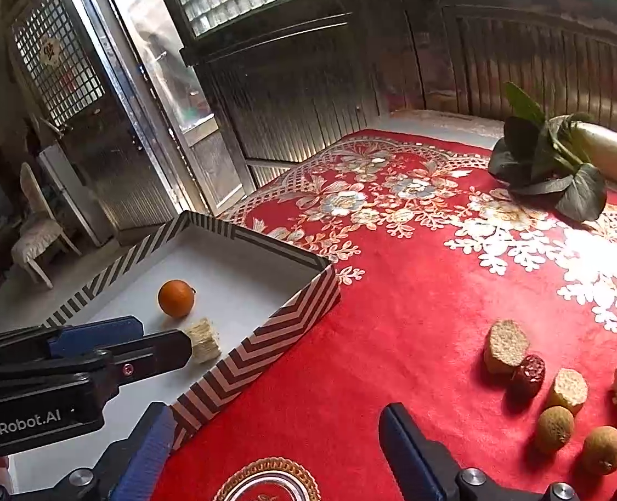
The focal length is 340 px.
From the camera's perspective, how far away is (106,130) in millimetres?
1695

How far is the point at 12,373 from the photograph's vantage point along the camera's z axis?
0.268 feet

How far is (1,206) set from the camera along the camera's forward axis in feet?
10.93

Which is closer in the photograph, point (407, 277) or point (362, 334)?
point (362, 334)

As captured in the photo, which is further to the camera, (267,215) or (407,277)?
(267,215)

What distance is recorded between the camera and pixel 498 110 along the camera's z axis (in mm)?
545

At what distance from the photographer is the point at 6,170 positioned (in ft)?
10.81

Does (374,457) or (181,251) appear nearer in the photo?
(374,457)

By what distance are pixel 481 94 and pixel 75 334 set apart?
714 mm

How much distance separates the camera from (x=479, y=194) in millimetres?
334

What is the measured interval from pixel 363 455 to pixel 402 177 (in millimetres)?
320

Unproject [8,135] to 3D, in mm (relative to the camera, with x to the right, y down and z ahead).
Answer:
(-3937, -1910, 3104)

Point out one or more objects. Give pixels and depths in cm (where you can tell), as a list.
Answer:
- chunk (204, 347): 21.8 cm
- orange (176, 297): 26.8 cm
- chair (35, 228): 224.8 cm
- leafy radish (554, 162)
- red floral cloth (406, 288): 25.2 cm

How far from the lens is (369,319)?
236 millimetres

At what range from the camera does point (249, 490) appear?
15.1 cm

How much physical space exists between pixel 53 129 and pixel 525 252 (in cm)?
255.0

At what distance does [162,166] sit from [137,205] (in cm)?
41.1

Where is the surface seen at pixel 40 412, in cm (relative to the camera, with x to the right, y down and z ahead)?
(-8.0, 4.4, 6.9)
